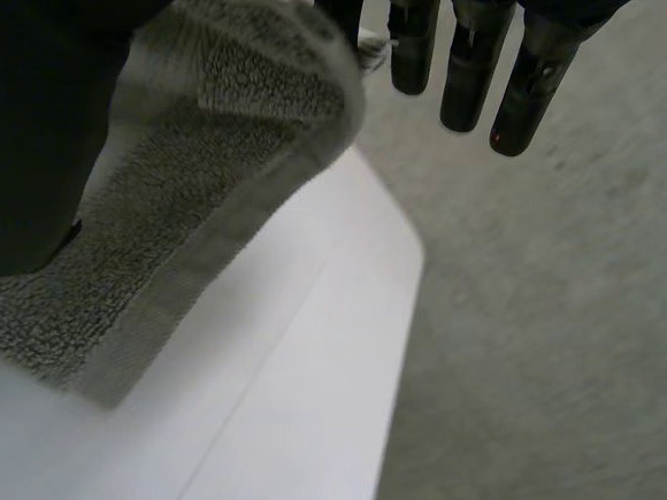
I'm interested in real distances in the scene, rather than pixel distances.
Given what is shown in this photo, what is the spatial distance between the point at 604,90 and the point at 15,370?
0.62 metres

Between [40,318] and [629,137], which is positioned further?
[629,137]

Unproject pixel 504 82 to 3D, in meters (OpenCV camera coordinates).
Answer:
(0.210, -0.207, 0.562)

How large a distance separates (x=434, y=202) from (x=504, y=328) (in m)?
0.24

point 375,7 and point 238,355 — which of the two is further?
point 375,7

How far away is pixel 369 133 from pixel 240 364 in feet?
1.45

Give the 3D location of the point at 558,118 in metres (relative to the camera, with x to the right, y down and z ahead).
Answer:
(0.278, -0.163, 0.567)

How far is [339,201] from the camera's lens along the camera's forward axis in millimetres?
507

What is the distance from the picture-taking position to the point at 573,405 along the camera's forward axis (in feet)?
2.46

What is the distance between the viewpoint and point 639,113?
54.1cm

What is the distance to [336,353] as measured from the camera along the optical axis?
0.36m

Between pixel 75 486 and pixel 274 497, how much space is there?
0.359 ft

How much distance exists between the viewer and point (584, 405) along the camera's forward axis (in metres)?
0.74

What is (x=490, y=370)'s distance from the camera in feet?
2.50

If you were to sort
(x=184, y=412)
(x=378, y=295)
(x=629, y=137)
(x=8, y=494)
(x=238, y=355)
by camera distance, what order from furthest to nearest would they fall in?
(x=629, y=137), (x=378, y=295), (x=238, y=355), (x=184, y=412), (x=8, y=494)

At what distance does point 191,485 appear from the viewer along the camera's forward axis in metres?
0.21

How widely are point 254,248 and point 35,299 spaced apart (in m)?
0.17

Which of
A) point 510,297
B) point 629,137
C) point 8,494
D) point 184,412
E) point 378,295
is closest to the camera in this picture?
point 8,494

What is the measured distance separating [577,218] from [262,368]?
1.671ft

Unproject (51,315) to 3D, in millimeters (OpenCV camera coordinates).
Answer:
(-120, 28, 188)

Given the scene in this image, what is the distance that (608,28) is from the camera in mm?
514

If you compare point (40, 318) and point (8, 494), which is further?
point (40, 318)

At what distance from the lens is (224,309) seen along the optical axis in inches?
11.34
